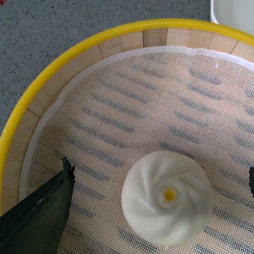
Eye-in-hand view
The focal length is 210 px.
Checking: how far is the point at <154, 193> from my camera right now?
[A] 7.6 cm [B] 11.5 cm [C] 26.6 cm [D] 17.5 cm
[B]
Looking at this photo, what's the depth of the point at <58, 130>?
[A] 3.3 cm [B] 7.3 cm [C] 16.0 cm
[C]
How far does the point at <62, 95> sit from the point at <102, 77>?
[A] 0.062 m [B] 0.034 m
[B]
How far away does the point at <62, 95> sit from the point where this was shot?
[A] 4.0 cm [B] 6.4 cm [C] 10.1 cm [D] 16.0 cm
[D]
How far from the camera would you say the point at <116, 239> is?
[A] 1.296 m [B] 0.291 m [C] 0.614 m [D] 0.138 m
[D]
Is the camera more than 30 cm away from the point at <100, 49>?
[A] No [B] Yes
[A]
